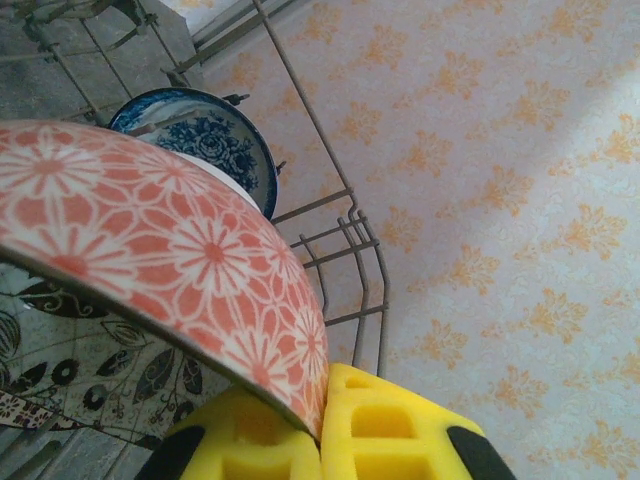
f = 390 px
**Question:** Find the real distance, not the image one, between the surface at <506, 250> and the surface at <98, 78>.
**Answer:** ~43 centimetres

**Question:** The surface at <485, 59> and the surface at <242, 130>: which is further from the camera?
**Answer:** the surface at <485, 59>

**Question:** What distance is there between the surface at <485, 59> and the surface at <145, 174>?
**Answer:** ~46 centimetres

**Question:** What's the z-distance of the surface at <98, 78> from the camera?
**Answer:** ~34 centimetres

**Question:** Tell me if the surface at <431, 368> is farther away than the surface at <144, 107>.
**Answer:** yes

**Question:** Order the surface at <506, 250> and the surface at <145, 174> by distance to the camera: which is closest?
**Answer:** the surface at <145, 174>

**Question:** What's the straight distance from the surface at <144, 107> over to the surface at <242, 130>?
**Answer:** ~6 centimetres

